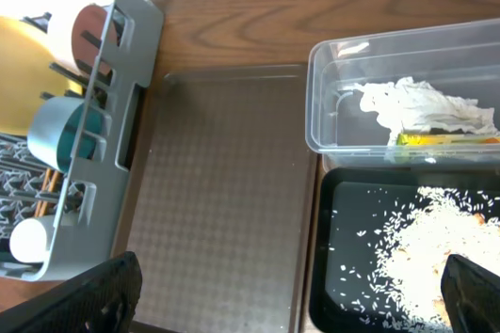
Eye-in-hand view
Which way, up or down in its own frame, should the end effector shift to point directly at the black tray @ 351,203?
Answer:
down
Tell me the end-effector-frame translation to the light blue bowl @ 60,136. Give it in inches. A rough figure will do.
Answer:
left by 12 inches, down by 2 inches, forward by 12 inches
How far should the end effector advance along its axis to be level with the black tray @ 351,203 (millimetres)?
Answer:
266 millimetres
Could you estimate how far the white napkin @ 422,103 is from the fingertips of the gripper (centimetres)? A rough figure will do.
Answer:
34 centimetres
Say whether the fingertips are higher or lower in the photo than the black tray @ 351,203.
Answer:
lower
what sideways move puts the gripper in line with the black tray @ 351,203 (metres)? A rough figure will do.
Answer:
right by 0.08 metres
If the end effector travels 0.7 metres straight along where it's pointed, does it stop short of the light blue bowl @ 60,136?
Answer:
no
